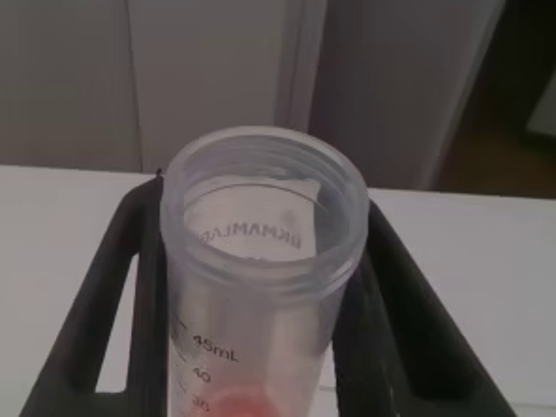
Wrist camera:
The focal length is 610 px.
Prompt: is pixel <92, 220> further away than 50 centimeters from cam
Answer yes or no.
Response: No.

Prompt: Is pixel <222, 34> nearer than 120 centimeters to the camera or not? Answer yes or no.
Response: Yes.

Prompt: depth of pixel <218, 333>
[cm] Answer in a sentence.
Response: I'd estimate 10.2 centimeters.

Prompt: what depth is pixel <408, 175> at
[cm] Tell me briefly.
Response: Roughly 114.1 centimeters from the viewpoint.

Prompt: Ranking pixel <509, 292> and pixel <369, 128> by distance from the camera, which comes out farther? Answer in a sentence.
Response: Pixel <369, 128> is the more distant one.

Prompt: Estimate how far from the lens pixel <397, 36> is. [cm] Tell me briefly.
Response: 99.5 centimeters.

